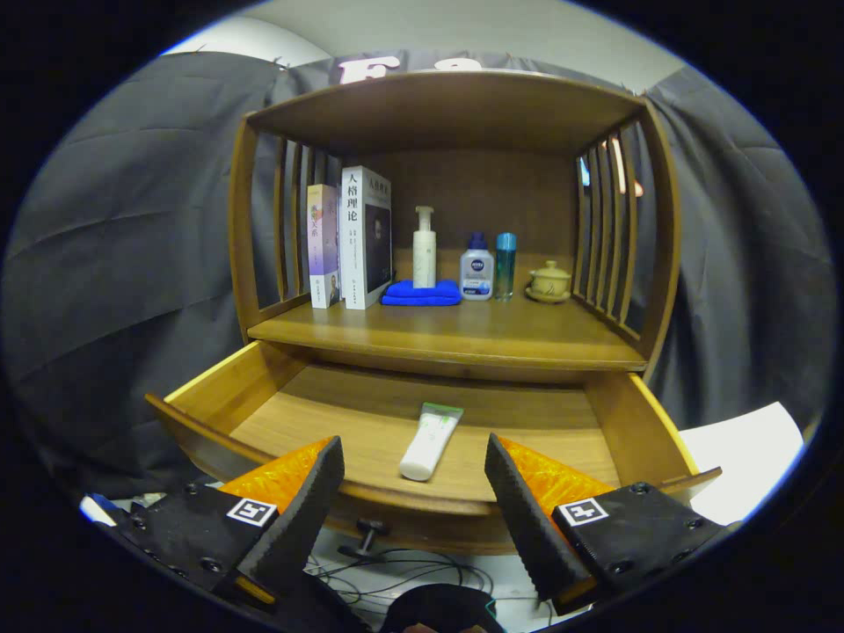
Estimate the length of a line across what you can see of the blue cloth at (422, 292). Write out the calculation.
Real span ≈ 12.6 cm
Endpoints: (385, 292), (459, 292)
Apparent span = 459 - 385 = 74 px
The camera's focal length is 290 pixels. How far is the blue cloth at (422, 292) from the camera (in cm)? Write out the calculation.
Distance = focal length * real span / apparent span = 290 * 12.6 / 74 = 49.4 cm
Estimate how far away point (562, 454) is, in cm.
26.8
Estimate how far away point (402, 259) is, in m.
0.627
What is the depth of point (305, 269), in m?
0.486
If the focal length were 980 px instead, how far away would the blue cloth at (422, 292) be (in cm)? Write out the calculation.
Distance = focal length * real span / apparent span = 980 * 12.6 / 74 = 166.9 cm
